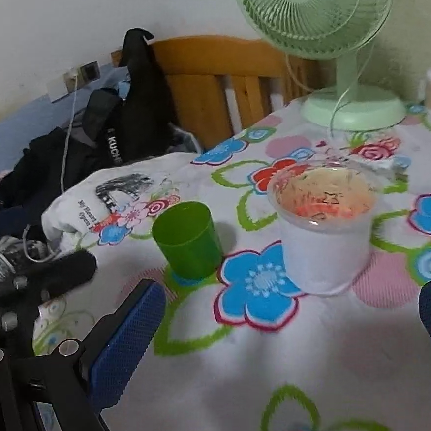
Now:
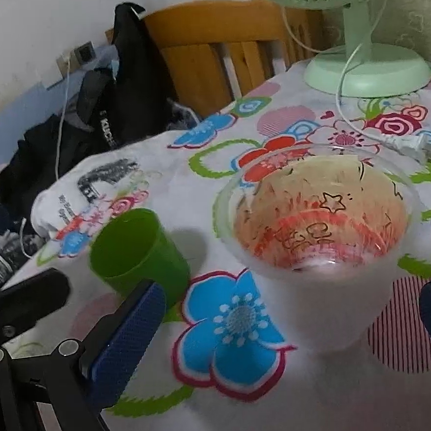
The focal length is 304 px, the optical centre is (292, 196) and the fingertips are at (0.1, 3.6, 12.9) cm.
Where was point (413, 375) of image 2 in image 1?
[387, 311]
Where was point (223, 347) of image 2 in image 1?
[253, 298]
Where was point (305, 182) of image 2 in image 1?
[313, 184]
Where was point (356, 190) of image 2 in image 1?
[346, 191]
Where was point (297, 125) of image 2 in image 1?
[298, 151]
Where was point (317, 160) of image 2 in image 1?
[322, 170]
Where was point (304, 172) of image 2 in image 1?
[314, 177]
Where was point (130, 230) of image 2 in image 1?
[190, 213]
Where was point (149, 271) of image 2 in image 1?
[199, 245]
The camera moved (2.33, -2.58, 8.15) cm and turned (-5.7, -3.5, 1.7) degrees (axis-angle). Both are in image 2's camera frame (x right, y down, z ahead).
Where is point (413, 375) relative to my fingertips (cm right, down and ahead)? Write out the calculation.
Same point in image 1: (387, 311)
Lens distortion: too large to triangulate
Depth by eye ≈ 11.8 cm
Right of the camera ≈ 5.7 cm
Down from the camera ≈ 8.6 cm
From the fingertips = (right, down, depth) - fingertips = (5.7, 8.6, 11.8) - (0.1, 3.6, 12.9) = (5.6, 5.0, -1.1) cm
Between the fingers? no
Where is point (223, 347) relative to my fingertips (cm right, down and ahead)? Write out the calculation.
Same point in image 1: (253, 298)
Lens distortion: too large to triangulate
Depth by eye ≈ 14.7 cm
Right of the camera ≈ -3.8 cm
Down from the camera ≈ 8.2 cm
From the fingertips = (right, down, depth) - fingertips = (-3.8, 8.2, 14.7) - (0.1, 3.6, 12.9) = (-3.9, 4.6, 1.8) cm
Between the fingers? no
